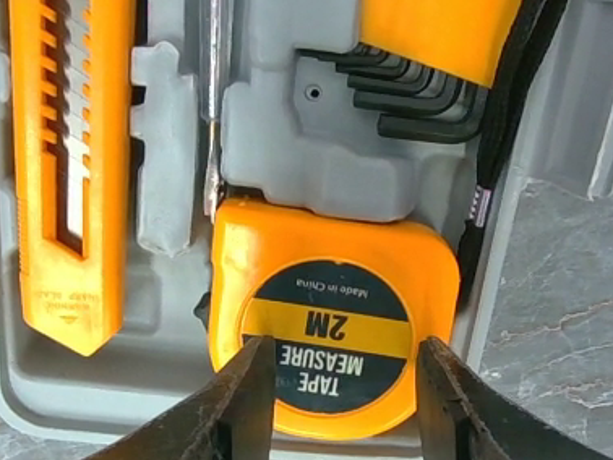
Depth reading at point (x=451, y=128)?
Maybe 14.7 centimeters.

Depth reading at point (x=378, y=391)?
Maybe 15.2 centimeters.

Depth reading at point (x=344, y=279)?
Maybe 14.7 centimeters.

Depth reading at point (x=430, y=407)?
Maybe 13.0 centimeters.

Depth reading at point (x=25, y=371)?
Maybe 16.0 centimeters.

Depth reading at point (x=75, y=177)?
Maybe 14.6 centimeters.

